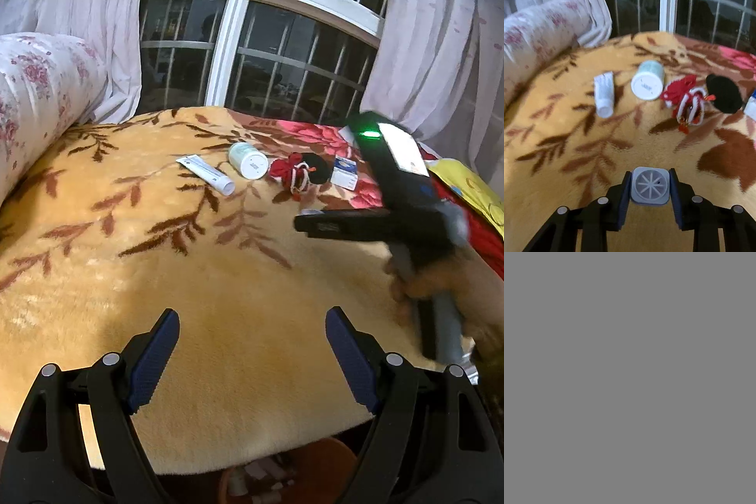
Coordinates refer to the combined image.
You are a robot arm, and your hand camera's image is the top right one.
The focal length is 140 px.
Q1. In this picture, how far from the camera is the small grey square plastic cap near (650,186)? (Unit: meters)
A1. 0.097 m.

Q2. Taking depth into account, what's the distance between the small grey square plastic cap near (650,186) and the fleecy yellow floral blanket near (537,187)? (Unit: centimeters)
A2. 13.6 cm.

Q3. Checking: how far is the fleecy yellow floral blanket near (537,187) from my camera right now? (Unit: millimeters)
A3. 127 mm.

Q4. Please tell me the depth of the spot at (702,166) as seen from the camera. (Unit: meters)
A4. 0.137 m.

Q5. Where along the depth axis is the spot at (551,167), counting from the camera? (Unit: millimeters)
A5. 150 mm.

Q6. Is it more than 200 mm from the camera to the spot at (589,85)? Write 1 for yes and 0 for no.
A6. 1

